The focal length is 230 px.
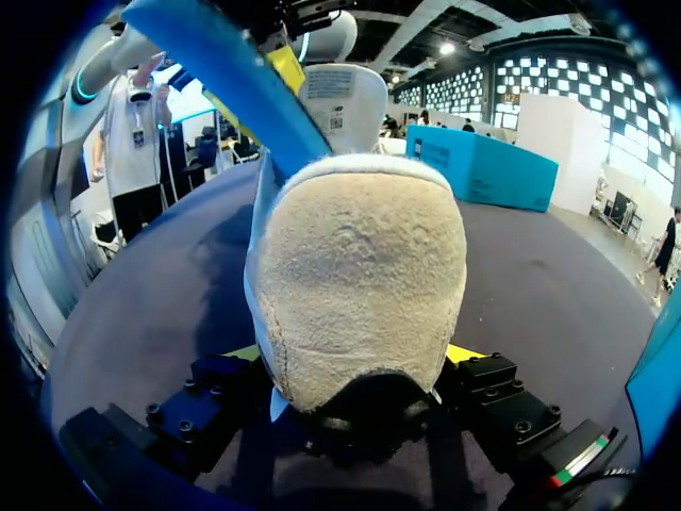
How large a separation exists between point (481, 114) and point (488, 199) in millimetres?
6908

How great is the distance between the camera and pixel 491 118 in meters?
4.599

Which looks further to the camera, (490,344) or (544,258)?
(544,258)

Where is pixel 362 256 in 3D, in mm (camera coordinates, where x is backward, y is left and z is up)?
(-52, -2, 1)

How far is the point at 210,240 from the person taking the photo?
0.825 ft

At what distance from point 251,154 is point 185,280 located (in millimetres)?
4347

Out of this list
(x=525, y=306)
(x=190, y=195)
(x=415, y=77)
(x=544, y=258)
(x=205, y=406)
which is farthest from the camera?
(x=415, y=77)

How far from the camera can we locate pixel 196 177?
2.226 meters

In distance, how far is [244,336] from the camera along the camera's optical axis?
0.139 meters

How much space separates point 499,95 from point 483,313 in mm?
7273

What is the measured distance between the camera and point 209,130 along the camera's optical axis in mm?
3146

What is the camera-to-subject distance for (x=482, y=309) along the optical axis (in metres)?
0.166

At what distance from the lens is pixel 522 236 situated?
0.284m

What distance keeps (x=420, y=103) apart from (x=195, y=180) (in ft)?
22.036

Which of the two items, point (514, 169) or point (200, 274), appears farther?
point (514, 169)

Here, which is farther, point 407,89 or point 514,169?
point 407,89

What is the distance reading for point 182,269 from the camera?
0.648 feet

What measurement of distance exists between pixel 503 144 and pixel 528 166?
97 mm

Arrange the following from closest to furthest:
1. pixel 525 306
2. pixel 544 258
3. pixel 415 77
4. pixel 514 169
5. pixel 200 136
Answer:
pixel 525 306
pixel 544 258
pixel 514 169
pixel 200 136
pixel 415 77

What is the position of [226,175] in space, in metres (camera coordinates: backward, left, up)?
(-0.605, 0.423, 0.283)

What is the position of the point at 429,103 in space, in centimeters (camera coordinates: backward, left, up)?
(-558.6, -236.9, 505.5)

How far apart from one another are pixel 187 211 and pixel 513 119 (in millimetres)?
6897

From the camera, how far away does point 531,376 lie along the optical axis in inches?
4.21
